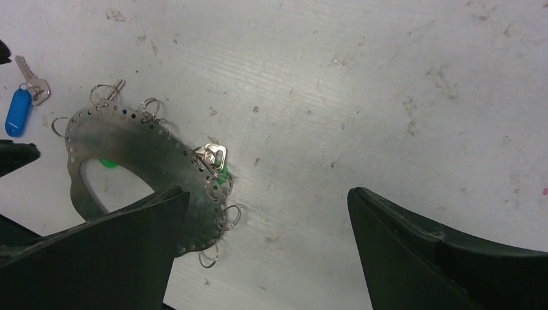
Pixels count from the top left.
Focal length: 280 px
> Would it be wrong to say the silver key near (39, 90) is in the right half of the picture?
yes
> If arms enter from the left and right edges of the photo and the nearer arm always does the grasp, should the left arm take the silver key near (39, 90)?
yes
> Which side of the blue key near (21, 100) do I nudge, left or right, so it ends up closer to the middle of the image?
left
